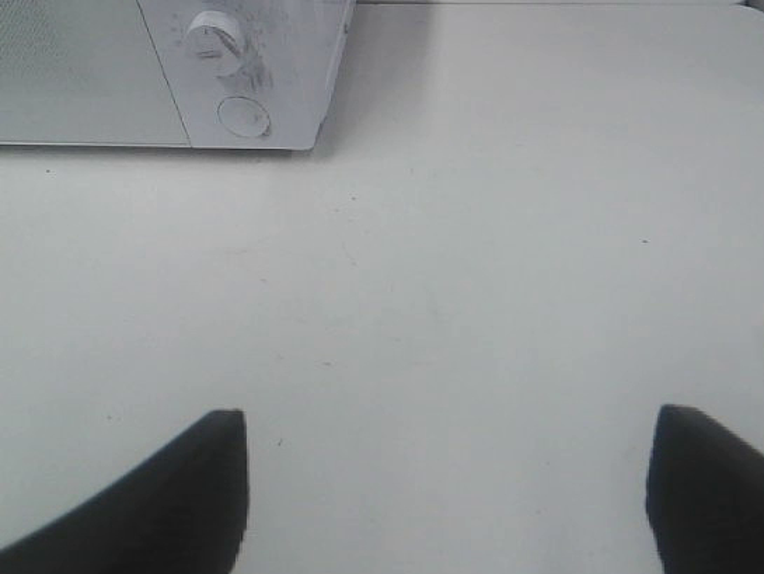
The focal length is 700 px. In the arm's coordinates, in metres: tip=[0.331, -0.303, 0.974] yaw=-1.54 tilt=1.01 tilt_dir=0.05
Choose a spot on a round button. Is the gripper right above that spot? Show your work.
Round button: at (244, 117)
Where the gripper would land: below the image
Gap right in the image ≈ -0.142 m
Gap up in the image ≈ 0.345 m
Image right, in the arm's axes = (cos(yaw), sin(yaw)) = (cos(-1.54), sin(-1.54)) = (0.031, -1.000)
Image up, in the arm's axes = (-sin(yaw), cos(yaw)) = (1.000, 0.031)
Move = gap right × image right + gap up × image up = -0.142 × (0.031, -1.000) + 0.345 × (1.000, 0.031) = (0.341, 0.153) m
New position = tip + move = (0.331, -0.303) + (0.341, 0.153) = (0.672, -0.150) m
Distance to move = √(0.341² + 0.153²) = 0.374 m
Lined up (within 0.02 m)? 0.374 ≥ 0.02, so no
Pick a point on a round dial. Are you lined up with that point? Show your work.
Round dial: at (216, 39)
Where the gripper would land: below the image
Gap right in the image ≈ -0.141 m
Gap up in the image ≈ 0.331 m
Image right, in the arm's axes = (cos(yaw), sin(yaw)) = (cos(-1.54), sin(-1.54)) = (0.031, -1.000)
Image up, in the arm's axes = (-sin(yaw), cos(yaw)) = (1.000, 0.031)
Move = gap right × image right + gap up × image up = -0.141 × (0.031, -1.000) + 0.331 × (1.000, 0.031) = (0.327, 0.151) m
New position = tip + move = (0.331, -0.303) + (0.327, 0.151) = (0.658, -0.152) m
Distance to move = √(0.327² + 0.151²) = 0.360 m
Lined up (within 0.02 m)? 0.360 ≥ 0.02, so no
